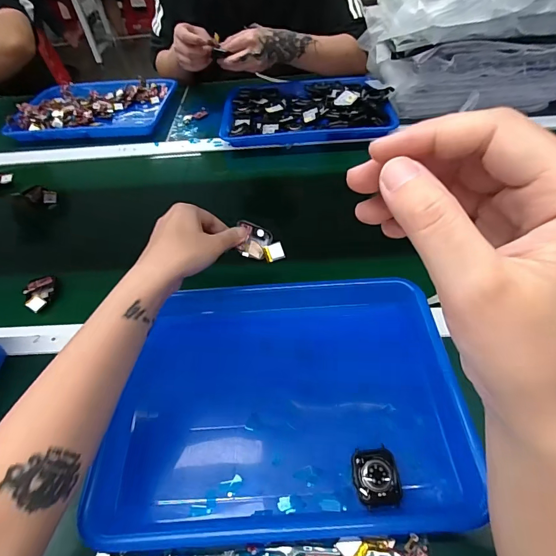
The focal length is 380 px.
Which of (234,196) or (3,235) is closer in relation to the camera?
(234,196)

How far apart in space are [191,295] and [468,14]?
2.025 ft

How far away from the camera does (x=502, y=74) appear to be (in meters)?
0.686

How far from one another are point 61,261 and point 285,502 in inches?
51.57

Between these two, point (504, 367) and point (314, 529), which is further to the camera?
point (314, 529)

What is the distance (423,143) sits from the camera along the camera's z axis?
13.7 centimetres

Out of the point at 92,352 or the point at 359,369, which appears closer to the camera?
the point at 92,352

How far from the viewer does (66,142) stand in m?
0.850

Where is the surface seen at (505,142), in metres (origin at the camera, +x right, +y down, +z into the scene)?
(0.076, -0.045, 0.127)

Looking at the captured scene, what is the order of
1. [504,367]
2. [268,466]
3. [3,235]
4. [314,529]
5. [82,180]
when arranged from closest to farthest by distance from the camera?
1. [504,367]
2. [314,529]
3. [268,466]
4. [3,235]
5. [82,180]

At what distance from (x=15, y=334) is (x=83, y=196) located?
106.4 cm

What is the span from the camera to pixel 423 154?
141mm

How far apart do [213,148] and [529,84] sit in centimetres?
59.7

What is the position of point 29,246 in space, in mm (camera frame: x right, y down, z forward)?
(-795, -98, 1209)

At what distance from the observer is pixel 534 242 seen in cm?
12.6

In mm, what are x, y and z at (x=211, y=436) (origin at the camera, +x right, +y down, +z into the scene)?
(-61, 147, 340)

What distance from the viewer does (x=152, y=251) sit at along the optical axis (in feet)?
1.042

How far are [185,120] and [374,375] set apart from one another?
0.695 m

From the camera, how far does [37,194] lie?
0.660m

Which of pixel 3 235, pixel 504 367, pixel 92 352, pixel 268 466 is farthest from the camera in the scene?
pixel 3 235

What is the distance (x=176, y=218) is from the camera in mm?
349

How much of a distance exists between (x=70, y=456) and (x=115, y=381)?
58 mm

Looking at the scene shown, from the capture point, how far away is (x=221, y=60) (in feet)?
2.523
